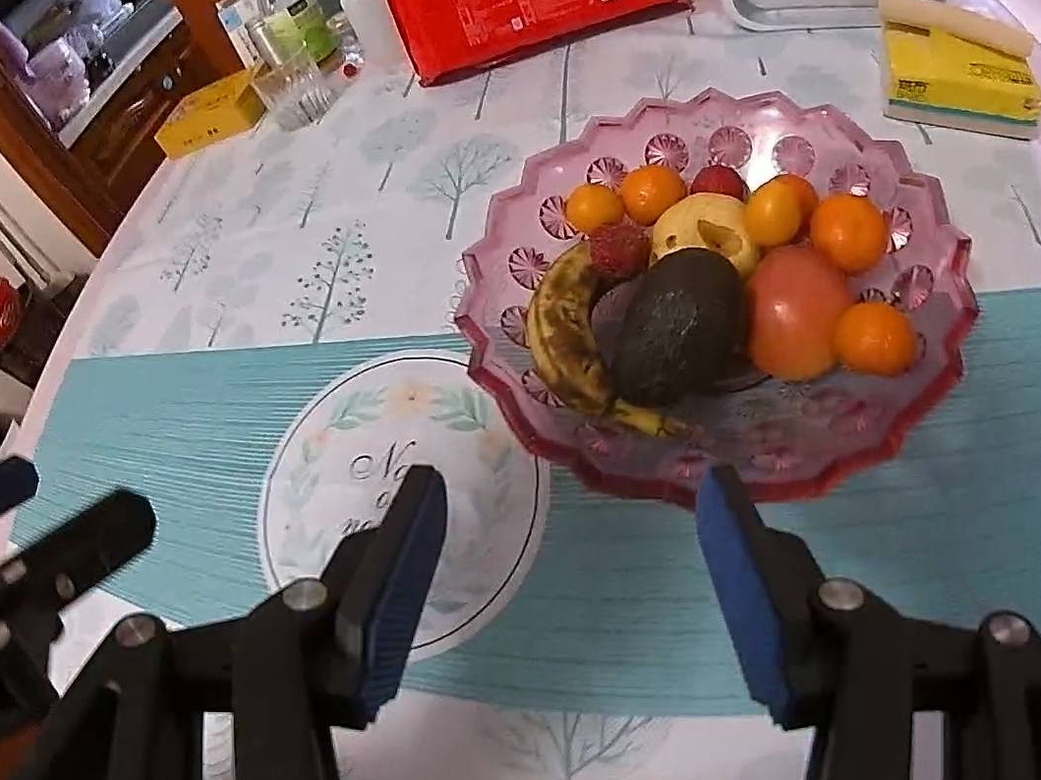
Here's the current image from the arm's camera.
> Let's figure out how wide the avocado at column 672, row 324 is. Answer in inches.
2 inches.
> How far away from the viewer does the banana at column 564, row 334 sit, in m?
0.30 metres.
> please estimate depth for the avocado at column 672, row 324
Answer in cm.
27 centimetres.
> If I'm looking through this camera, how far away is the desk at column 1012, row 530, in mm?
236 millimetres.
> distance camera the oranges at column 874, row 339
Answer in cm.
25 centimetres.
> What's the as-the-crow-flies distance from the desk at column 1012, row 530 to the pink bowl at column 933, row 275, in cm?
14 centimetres.
